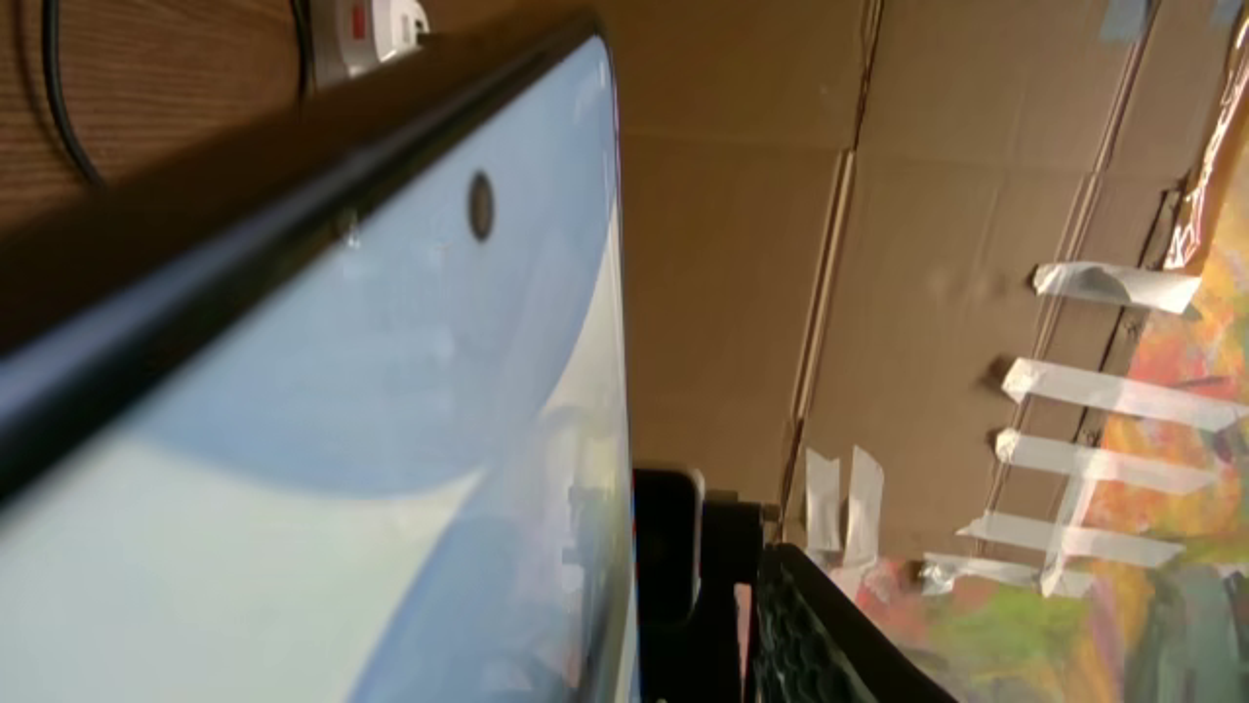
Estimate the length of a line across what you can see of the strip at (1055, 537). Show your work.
Real size ≈ 30.5 cm
Opposite edges: (970, 523), (1171, 557)
Apparent size = √((1171 − 970)² + (557 − 523)²) = 204 px
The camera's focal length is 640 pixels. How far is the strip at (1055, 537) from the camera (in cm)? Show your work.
Distance = focal length × real size ÷ apparent size = 640 × 30.5 ÷ 204 = 95.7 cm
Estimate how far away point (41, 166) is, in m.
0.241
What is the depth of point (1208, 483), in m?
0.915
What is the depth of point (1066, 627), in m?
1.023
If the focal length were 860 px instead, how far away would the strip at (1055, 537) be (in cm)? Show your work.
Distance = focal length × real size ÷ apparent size = 860 × 30.5 ÷ 204 = 128.6 cm
